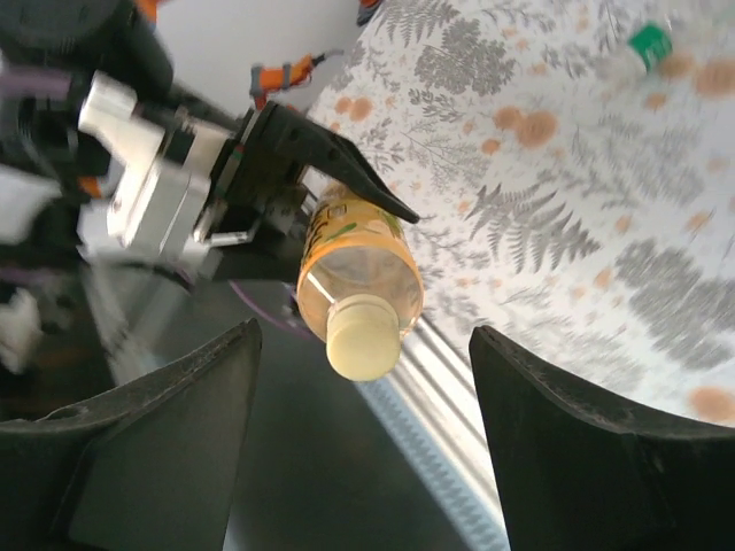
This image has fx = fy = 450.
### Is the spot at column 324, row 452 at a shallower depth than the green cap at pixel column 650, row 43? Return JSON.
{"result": false}

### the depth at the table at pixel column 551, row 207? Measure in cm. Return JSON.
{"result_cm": 50.2}

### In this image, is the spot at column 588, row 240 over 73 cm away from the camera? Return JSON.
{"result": false}

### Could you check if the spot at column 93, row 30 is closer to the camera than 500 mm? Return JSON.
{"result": true}

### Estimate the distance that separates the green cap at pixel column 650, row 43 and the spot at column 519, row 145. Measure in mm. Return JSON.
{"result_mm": 157}

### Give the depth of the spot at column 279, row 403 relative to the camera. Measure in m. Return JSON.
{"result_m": 0.680}

